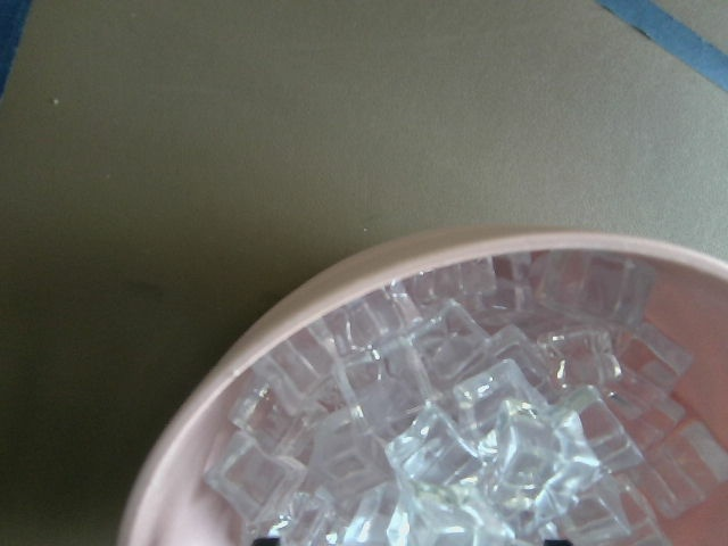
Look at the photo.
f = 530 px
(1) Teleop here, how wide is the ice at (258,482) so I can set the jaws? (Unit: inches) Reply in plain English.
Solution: The ice at (258,482) is approximately 0.8 inches in width.
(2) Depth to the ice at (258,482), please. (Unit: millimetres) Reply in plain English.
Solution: The ice at (258,482) lies at roughly 174 millimetres from the camera.
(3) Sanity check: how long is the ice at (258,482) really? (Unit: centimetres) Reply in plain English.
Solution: End to end, the ice at (258,482) spans about 2.7 centimetres.
